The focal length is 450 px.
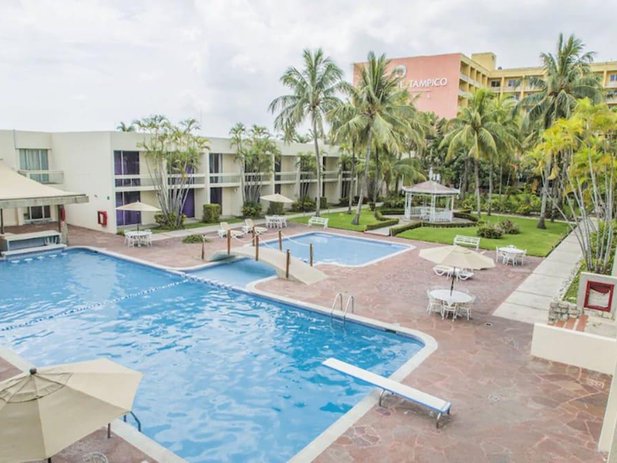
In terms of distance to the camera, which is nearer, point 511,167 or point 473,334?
point 473,334

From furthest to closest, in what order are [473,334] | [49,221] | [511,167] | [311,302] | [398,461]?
[511,167], [49,221], [311,302], [473,334], [398,461]

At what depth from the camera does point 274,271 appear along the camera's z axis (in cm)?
1938

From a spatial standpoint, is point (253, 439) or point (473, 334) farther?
point (473, 334)

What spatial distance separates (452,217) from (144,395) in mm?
29508

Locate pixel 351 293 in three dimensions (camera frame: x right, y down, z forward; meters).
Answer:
(1.51, 2.20, 16.11)

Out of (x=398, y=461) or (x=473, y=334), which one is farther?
(x=473, y=334)

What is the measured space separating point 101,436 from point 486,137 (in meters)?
30.9

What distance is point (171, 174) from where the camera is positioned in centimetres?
2852

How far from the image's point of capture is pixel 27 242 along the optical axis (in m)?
21.5

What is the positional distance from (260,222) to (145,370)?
72.0 feet

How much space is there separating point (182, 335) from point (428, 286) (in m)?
9.34

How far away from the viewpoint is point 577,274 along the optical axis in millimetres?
19106

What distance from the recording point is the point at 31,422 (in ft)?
17.9

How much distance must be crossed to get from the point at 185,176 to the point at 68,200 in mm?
7469

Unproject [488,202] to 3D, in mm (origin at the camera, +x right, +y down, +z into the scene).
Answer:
(15892, -2562, 40519)

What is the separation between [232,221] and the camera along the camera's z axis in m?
31.9

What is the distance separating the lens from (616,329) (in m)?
11.5

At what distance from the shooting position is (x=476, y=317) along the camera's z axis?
46.1ft

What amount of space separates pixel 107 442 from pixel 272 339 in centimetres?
560

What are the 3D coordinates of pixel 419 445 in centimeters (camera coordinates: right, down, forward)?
(185, 358, 764)

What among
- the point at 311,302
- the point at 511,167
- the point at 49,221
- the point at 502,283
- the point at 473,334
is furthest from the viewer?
the point at 511,167

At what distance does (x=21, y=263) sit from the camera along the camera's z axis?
774 inches
